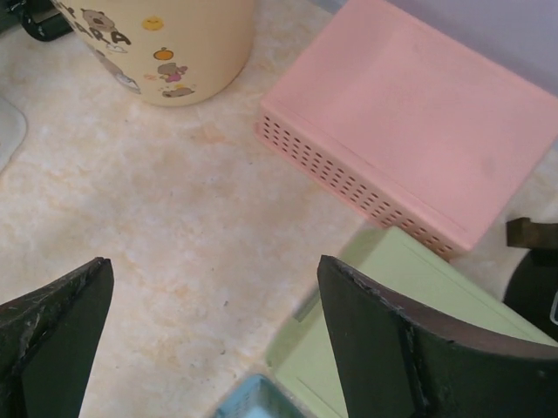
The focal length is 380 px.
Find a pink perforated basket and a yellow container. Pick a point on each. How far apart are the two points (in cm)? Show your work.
Pink perforated basket: pixel (413, 126), depth ≈ 39.4 cm
Yellow container: pixel (172, 45), depth ≈ 37.8 cm
Gap across the image ≈ 26.3 cm
Depth gap = 39.4 - 37.8 = 1.6 cm
Total distance = √(gap across the image² + depth gap²) = √(26.3² + 1.6²) = 26.3 cm
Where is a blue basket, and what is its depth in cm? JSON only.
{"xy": [256, 401], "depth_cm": 36.6}
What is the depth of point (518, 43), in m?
0.416
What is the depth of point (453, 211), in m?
0.369
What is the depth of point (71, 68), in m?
0.563
